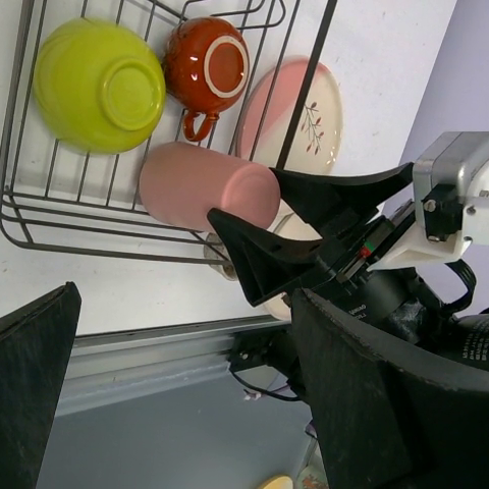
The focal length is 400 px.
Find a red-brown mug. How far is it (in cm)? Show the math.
Location: (207, 56)
Opposite edges: (188, 20), (223, 110)
Size in pixels = √((223 − 188)² + (110 − 20)²) = 97 px
Actual size ≈ 8.0 cm
Distance from the camera = focal length × actual size / size in pixels = 400 × 8.0 / 97 = 33.0 cm
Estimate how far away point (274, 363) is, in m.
0.665
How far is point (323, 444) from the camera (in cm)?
11.1
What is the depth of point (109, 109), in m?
0.296
